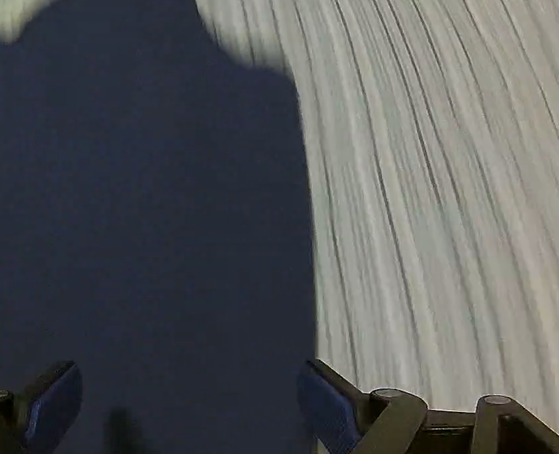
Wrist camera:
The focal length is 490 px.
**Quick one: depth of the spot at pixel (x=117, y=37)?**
about 29.3 centimetres

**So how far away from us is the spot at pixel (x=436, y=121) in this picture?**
about 24.0 centimetres

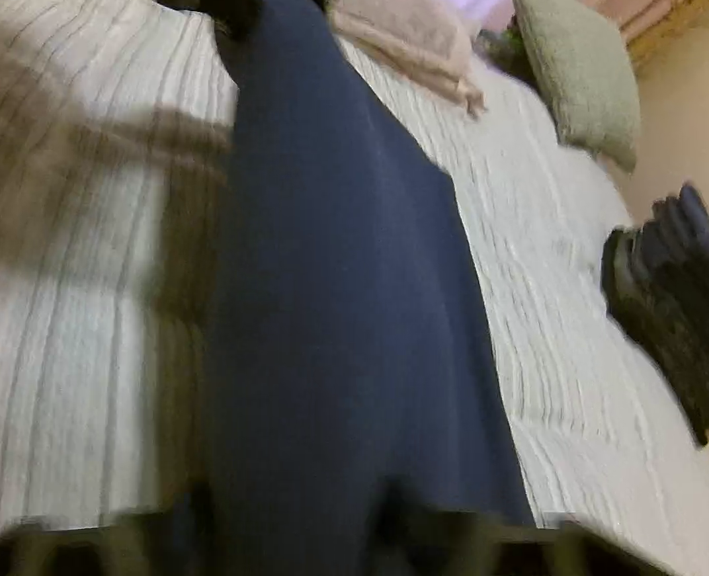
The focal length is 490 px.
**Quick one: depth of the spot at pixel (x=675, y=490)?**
about 42.7 centimetres

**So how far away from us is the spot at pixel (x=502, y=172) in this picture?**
about 52.9 centimetres

